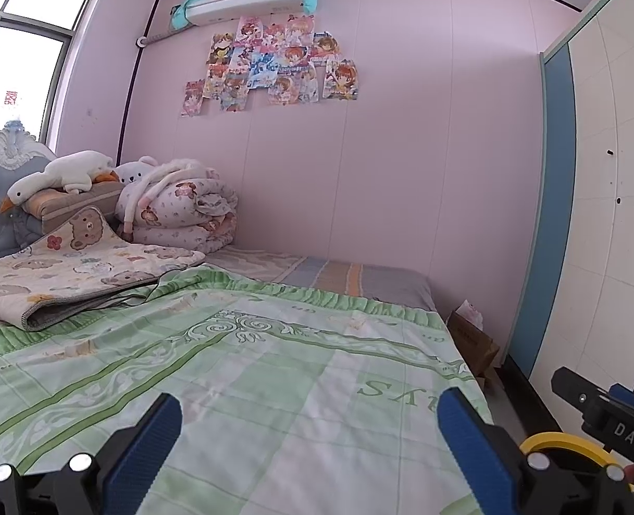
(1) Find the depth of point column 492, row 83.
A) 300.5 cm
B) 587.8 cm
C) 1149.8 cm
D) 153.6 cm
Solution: D
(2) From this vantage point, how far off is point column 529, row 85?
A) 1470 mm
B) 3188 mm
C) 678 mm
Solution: A
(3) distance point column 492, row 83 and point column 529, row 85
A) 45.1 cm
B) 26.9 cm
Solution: B
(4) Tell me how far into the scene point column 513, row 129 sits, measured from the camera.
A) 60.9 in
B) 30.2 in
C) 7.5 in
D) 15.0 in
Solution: A
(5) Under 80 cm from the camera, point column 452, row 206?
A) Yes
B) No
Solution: B
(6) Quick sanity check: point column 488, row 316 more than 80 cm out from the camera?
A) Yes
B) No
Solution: A
